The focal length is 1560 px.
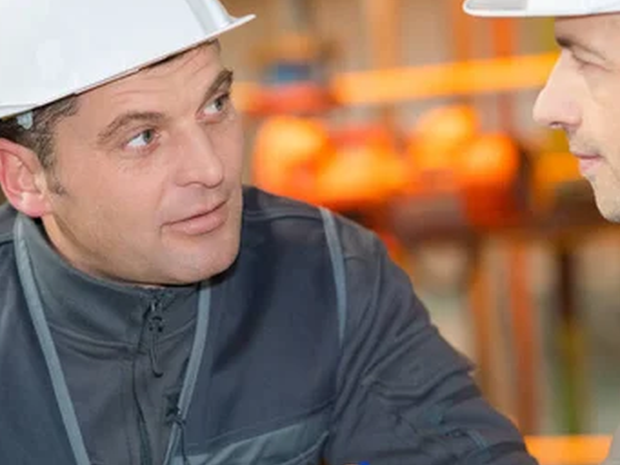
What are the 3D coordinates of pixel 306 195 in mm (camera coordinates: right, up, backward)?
(-12, 121, -5070)

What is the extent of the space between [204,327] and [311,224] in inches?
11.1

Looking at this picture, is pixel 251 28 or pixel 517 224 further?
pixel 251 28

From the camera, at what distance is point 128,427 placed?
94.8 inches

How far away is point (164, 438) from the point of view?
7.95ft

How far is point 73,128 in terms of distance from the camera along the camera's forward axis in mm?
2381

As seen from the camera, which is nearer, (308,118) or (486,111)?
(308,118)

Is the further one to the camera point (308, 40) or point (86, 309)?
point (308, 40)

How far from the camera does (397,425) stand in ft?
8.10

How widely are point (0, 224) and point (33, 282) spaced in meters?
0.16

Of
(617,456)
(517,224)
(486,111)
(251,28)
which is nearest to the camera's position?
(617,456)

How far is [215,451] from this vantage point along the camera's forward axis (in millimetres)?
2431

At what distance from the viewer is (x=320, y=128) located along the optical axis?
5282mm

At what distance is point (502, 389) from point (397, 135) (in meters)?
1.12

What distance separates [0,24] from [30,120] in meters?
0.15

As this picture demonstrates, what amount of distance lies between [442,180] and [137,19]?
269 centimetres

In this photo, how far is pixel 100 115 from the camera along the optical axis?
235cm

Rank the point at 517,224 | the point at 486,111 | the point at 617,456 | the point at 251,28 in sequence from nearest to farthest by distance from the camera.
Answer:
the point at 617,456
the point at 517,224
the point at 486,111
the point at 251,28

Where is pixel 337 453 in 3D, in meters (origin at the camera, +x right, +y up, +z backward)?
(0.04, -0.36, -2.53)

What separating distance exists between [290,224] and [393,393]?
35cm

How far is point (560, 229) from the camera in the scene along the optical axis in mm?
4824

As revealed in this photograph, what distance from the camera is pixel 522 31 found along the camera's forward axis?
8183mm

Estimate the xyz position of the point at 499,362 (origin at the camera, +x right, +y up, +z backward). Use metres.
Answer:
(0.75, -0.52, -6.18)
